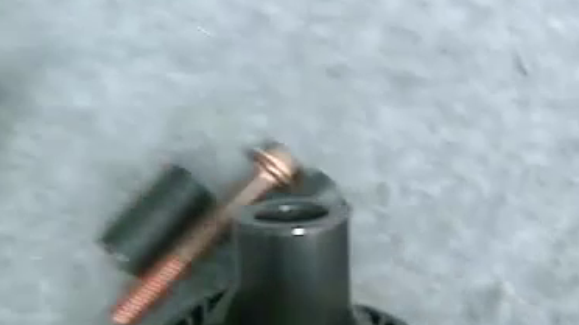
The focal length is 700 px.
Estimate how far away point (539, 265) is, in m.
0.200
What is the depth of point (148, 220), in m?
0.217
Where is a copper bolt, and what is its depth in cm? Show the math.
Location: (276, 165)
Edge pixels: (112, 312), (289, 151)
Size in the image = √((289 − 112)² + (312 − 151)²) = 239 px
Actual size ≈ 7.2 cm
Depth = focal length × actual size / size in the image = 700 × 7.2 / 239 = 21.1 cm
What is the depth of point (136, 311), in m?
0.208
